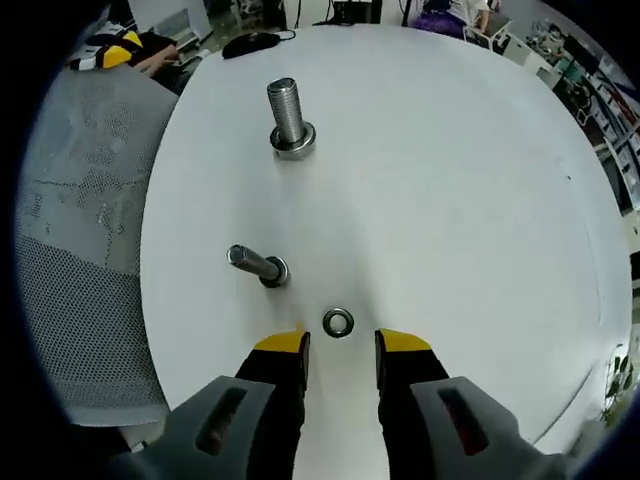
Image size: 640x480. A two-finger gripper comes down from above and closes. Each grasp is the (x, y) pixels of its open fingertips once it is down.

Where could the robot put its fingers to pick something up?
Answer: [[245, 122], [335, 115]]

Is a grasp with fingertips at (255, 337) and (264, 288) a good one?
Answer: No

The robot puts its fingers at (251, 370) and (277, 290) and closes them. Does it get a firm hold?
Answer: No

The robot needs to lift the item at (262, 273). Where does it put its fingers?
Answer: [[247, 294], [271, 240]]

